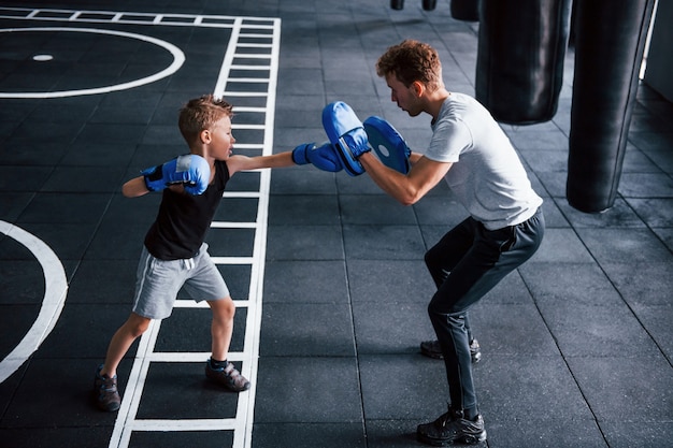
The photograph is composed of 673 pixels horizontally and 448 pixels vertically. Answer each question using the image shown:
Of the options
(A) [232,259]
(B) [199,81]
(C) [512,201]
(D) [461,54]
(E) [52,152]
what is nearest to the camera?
(C) [512,201]

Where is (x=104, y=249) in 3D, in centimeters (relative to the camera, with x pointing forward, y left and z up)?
(572, 192, -21)

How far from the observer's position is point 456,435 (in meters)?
3.87

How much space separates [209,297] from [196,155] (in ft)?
2.99

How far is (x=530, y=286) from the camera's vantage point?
5.46m

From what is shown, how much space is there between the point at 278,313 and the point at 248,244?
1.08 metres

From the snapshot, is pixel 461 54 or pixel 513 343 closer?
pixel 513 343

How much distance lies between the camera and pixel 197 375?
440cm

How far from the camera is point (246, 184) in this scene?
7000 mm

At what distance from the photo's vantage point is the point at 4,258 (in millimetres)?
5520

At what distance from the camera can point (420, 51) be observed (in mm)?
3432

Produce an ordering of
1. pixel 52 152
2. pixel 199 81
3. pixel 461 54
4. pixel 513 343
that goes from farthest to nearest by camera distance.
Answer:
pixel 461 54
pixel 199 81
pixel 52 152
pixel 513 343

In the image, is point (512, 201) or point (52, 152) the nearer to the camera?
point (512, 201)

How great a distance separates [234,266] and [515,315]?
2221 mm

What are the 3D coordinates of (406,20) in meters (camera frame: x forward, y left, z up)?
(14.40, -1.47, 4.23)

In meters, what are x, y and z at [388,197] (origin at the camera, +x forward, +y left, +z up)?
(6.88, -0.52, 0.27)

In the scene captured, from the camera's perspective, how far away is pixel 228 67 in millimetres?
10750

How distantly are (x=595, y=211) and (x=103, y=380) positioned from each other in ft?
13.1

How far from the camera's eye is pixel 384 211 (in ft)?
21.6

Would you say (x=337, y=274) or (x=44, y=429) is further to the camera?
(x=337, y=274)

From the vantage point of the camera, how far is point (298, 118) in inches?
345

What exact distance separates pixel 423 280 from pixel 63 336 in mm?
2669

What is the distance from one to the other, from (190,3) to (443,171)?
501 inches
